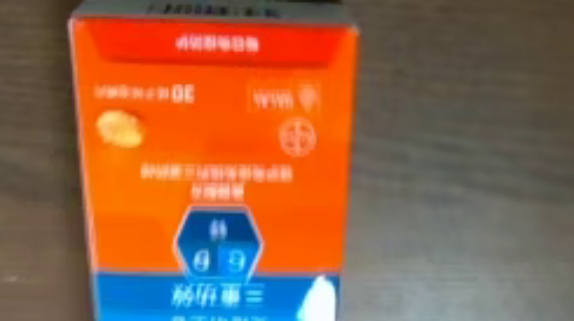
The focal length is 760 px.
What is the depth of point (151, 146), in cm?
18.7
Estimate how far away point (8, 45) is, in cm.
21.4
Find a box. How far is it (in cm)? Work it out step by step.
Pixel: (212, 78)
Edge pixels: (90, 242), (342, 253)
Span in pixels = √((342 - 90)² + (253 - 242)²) = 252 px
True span ≈ 6.6 cm
Depth = focal length · true span / span in pixels = 760 · 6.6 / 252 = 19.9 cm
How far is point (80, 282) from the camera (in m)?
0.243
